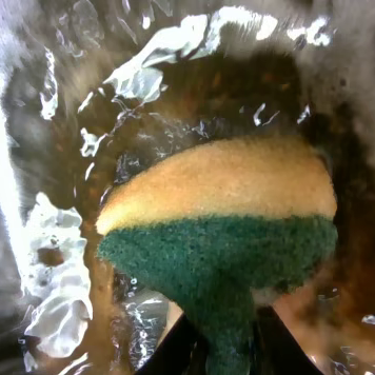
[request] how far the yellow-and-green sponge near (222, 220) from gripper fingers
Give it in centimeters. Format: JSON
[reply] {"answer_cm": 3}
